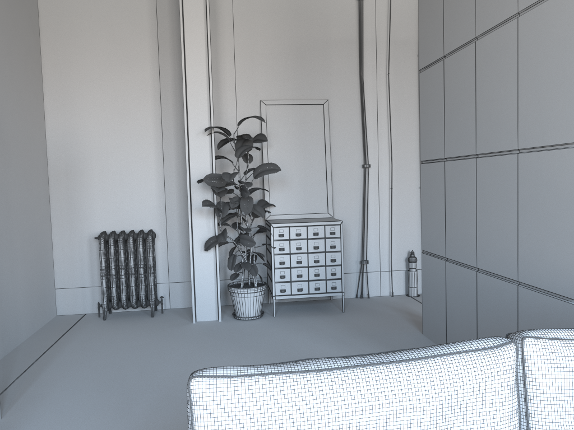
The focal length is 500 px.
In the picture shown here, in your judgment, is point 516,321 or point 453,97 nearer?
point 516,321

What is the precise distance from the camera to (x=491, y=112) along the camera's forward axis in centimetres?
333

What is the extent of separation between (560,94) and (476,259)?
1.36 meters

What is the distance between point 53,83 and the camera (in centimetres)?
561

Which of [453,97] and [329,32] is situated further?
[329,32]

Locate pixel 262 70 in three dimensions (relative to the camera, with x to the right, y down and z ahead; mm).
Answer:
(-296, -1712, 5894)

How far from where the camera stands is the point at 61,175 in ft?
18.6

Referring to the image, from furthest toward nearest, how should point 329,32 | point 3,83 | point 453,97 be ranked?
1. point 329,32
2. point 3,83
3. point 453,97

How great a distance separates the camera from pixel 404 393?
1.45 metres

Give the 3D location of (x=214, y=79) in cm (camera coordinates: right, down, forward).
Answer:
(-84, -159, 583)

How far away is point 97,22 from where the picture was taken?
18.5 feet

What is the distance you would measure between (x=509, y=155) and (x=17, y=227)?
14.2 ft

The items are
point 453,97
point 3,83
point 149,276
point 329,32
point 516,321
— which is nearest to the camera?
point 516,321

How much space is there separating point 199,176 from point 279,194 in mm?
1073

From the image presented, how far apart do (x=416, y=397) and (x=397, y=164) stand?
4966mm

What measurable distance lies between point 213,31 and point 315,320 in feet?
11.5

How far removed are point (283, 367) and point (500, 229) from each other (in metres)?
2.32

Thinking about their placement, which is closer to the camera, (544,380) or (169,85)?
(544,380)

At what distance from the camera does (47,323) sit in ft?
17.8

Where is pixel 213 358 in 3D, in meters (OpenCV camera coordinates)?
(-0.62, 1.21, 4.18)

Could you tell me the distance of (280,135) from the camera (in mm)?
5909

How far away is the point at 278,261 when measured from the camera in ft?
17.6

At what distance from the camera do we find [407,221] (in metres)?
6.24
